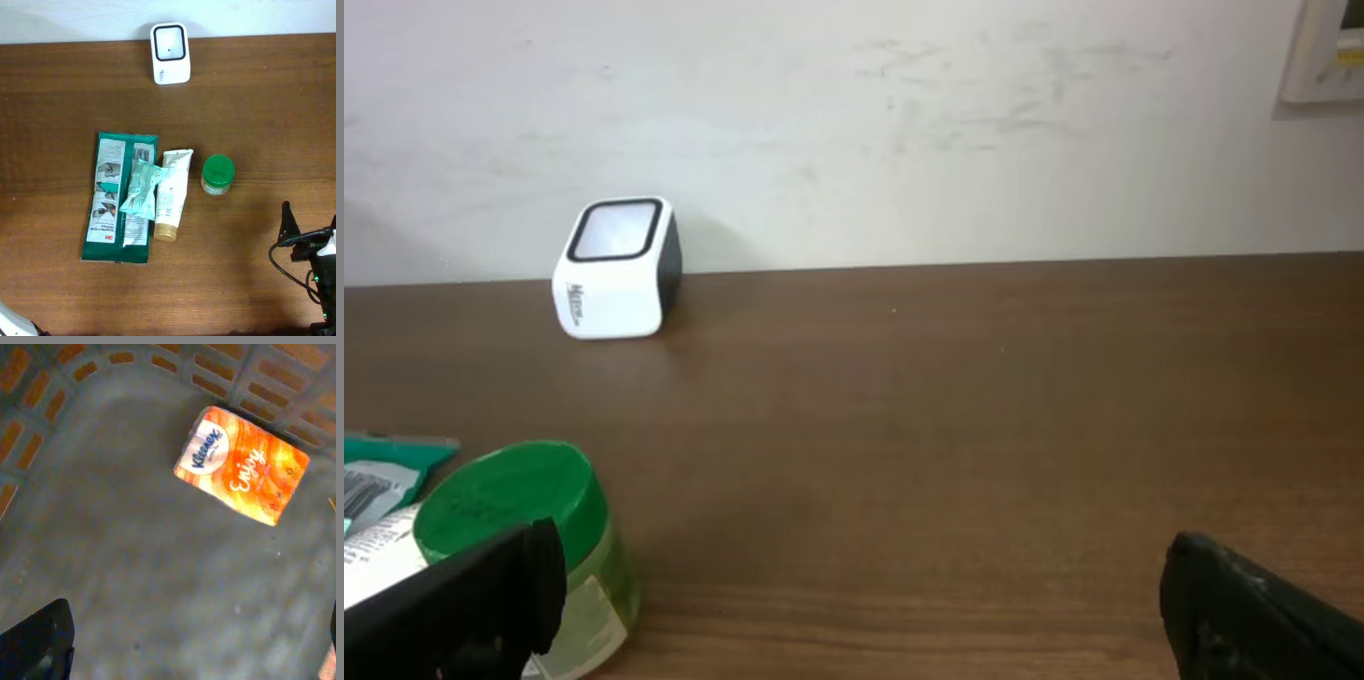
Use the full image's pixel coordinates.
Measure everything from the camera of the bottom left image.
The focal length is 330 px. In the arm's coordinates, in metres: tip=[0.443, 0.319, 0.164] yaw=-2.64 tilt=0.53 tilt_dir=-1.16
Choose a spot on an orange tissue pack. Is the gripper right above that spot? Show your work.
Orange tissue pack: pixel (241, 464)
Going straight down, the gripper lands at: (191, 556)
Gap right in the image: about 0.038 m
Gap up in the image: about 0.074 m
Image right, in the arm's axes = (cos(yaw), sin(yaw)) = (cos(-2.64), sin(-2.64)) = (-0.877, -0.481)
Image up, in the arm's axes = (-sin(yaw), cos(yaw)) = (0.481, -0.877)
Move = gap right * image right + gap up * image up = 0.038 * (-0.877, -0.481) + 0.074 * (0.481, -0.877) = (0.002, -0.083) m
Target = tip + move = (0.443, 0.319) + (0.002, -0.083) = (0.445, 0.236) m
Length of the move = sqrt(0.002^2 + (-0.083)^2) = 0.083 m
Lined up (within 0.02 m)? 0.083 >= 0.02, so no
